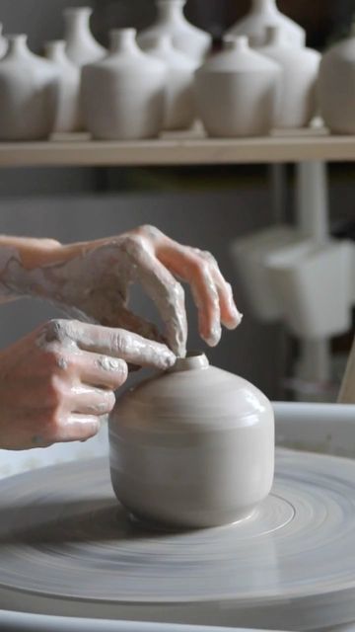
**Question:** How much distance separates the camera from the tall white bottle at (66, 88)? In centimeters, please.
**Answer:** 265 cm

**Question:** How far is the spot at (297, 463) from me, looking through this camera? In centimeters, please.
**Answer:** 164 cm

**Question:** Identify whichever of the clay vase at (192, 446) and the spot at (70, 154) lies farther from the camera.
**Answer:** The spot at (70, 154)

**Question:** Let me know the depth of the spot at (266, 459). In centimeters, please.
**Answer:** 153 cm

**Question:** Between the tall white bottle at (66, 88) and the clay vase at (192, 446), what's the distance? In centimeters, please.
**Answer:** 122 cm

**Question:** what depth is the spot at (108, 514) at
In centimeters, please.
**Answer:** 155 cm

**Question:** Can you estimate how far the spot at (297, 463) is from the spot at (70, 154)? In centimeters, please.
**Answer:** 95 cm

